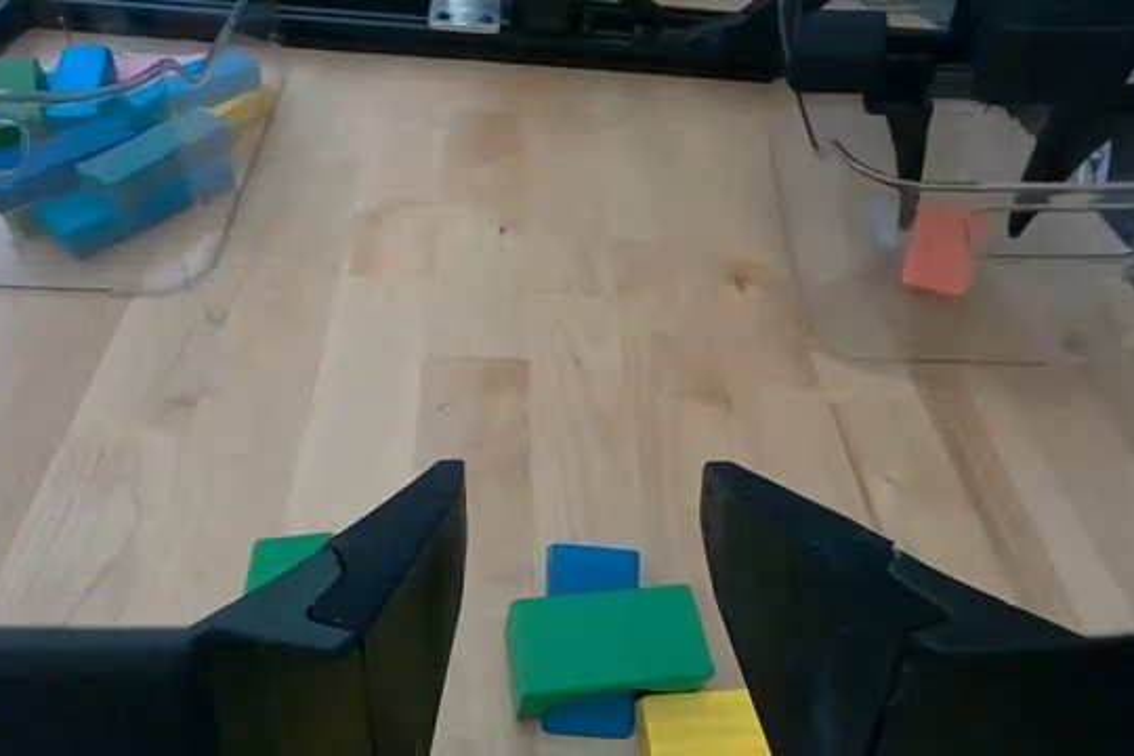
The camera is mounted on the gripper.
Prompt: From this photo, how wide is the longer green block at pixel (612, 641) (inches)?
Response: 1.2 inches.

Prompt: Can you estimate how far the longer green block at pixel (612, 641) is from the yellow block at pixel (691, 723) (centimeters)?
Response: 3.6 centimeters.

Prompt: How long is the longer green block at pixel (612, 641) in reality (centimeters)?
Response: 6.2 centimeters.

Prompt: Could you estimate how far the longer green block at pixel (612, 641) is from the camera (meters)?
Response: 0.210 meters.

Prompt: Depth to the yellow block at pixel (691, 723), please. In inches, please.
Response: 8.3 inches.

